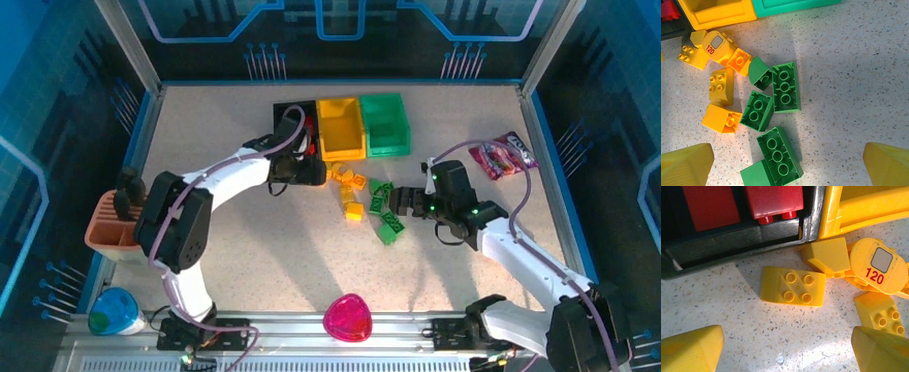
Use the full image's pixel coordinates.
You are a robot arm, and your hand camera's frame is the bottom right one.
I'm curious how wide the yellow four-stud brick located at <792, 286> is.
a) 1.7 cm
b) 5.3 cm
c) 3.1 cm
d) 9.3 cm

c)

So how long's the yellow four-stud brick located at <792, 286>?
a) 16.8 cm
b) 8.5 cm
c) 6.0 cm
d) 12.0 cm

c)

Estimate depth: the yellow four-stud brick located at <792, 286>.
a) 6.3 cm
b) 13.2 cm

b)

